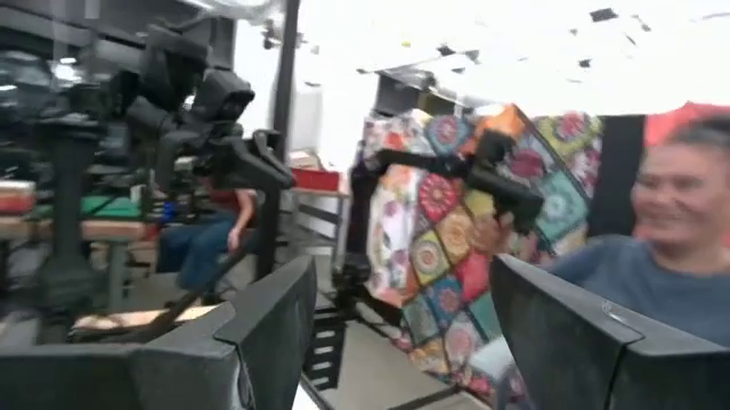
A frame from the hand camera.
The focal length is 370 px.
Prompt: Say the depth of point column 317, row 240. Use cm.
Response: 468cm

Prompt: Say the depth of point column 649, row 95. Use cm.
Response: 306cm

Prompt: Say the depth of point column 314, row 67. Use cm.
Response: 416cm

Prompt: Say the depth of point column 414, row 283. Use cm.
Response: 309cm

